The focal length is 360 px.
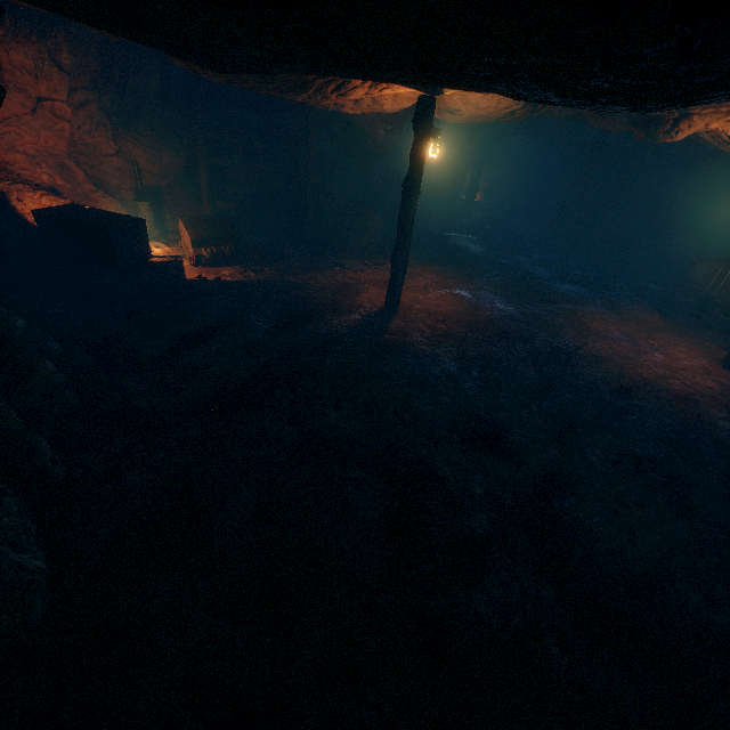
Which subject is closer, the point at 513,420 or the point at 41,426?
the point at 41,426

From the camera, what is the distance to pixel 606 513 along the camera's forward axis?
510 cm

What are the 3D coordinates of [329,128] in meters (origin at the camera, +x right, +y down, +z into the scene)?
(-1.30, -8.58, 13.23)

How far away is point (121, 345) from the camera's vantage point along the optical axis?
707 centimetres

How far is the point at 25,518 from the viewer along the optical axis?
3.79m

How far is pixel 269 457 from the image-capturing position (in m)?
5.29

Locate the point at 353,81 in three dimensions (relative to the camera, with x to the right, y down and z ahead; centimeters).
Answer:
(-24, -565, 728)

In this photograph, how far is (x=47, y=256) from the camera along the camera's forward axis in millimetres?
8156

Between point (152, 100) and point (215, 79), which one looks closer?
point (215, 79)

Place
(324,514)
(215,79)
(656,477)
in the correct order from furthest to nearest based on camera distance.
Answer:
(215,79) > (656,477) > (324,514)

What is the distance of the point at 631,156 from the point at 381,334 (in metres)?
13.8

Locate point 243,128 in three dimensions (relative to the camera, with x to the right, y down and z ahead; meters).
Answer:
(-3.92, -7.64, 11.79)

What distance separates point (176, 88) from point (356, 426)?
12.0 meters

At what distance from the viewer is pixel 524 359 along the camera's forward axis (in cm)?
846

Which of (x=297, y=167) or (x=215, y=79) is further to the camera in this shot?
(x=297, y=167)

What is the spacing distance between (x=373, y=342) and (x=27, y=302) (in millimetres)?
7415

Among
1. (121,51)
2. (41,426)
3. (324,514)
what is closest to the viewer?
(324,514)

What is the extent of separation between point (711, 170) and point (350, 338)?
1534 cm

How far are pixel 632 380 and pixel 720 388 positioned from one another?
2.11 m

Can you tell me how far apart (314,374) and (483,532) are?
383 cm

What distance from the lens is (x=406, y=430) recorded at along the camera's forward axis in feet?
19.7

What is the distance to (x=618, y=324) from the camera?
10852 millimetres

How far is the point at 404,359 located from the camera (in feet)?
25.2
